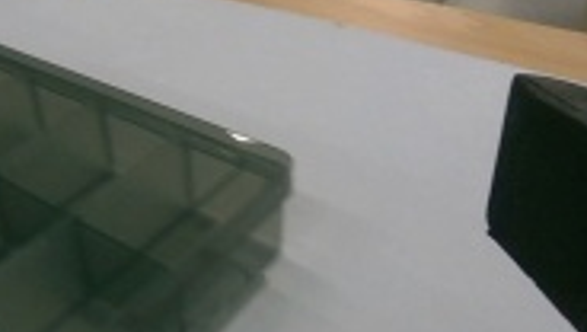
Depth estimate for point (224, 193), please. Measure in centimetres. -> 24.5 centimetres
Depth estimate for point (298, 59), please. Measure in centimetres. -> 41.0 centimetres
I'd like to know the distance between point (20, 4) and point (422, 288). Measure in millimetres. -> 357 millimetres
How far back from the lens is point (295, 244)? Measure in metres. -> 0.288 metres
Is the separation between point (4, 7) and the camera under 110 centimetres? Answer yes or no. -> yes
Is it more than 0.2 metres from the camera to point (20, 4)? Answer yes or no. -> yes
